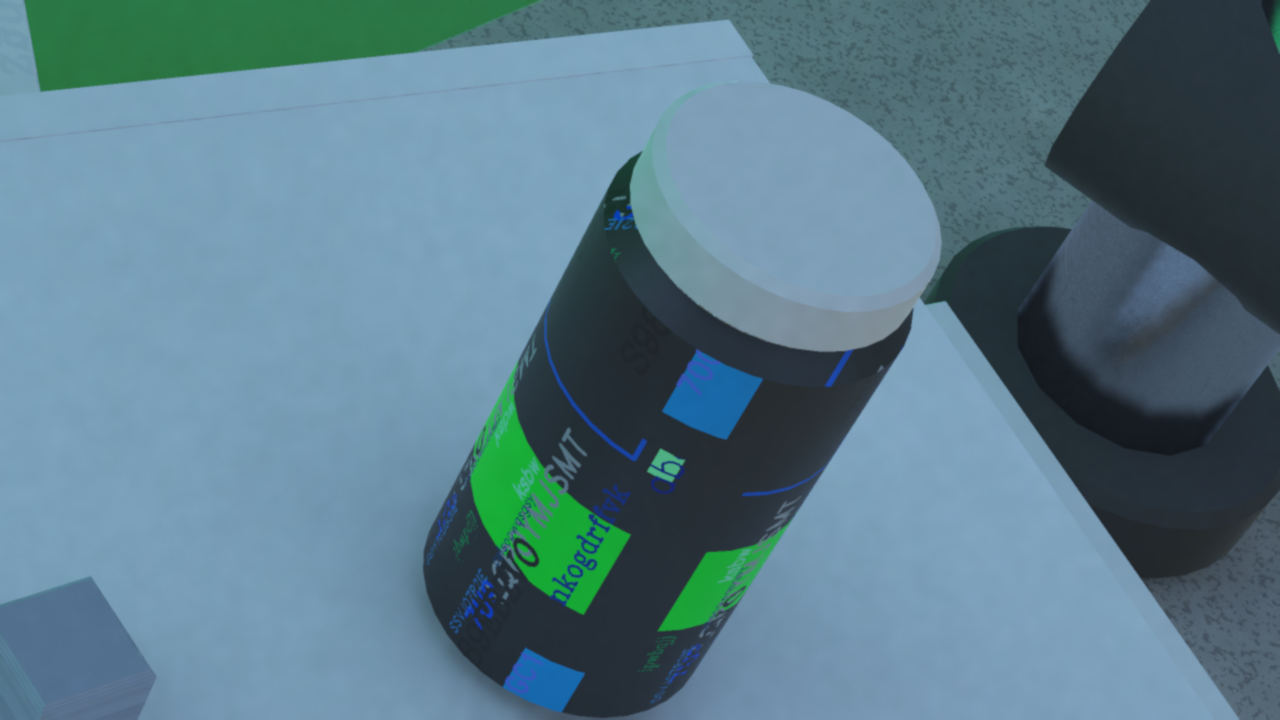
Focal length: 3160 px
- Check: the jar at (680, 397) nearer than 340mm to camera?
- no
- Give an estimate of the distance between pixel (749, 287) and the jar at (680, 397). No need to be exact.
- 29mm
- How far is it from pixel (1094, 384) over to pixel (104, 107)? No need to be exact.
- 432mm
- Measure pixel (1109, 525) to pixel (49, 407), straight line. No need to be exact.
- 482mm
